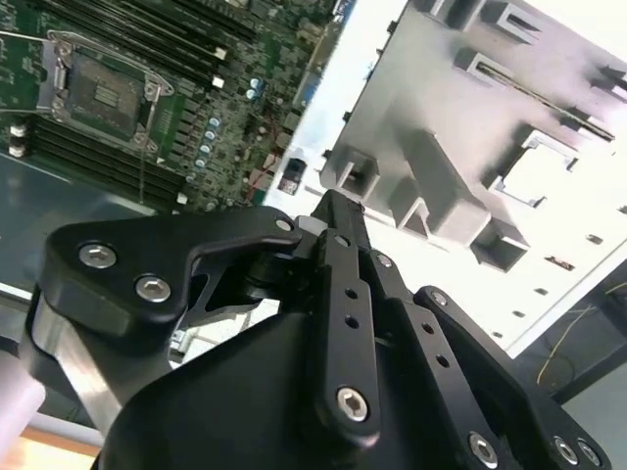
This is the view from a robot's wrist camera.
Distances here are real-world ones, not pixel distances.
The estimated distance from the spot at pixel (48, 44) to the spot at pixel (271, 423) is 35.6 cm.
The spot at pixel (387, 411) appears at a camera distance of 7.3 cm.
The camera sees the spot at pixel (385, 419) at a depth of 7.1 cm.
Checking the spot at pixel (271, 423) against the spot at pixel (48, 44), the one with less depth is the spot at pixel (271, 423).
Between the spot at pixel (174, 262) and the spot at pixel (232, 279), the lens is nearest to the spot at pixel (174, 262).
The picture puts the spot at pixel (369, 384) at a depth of 6.8 cm.
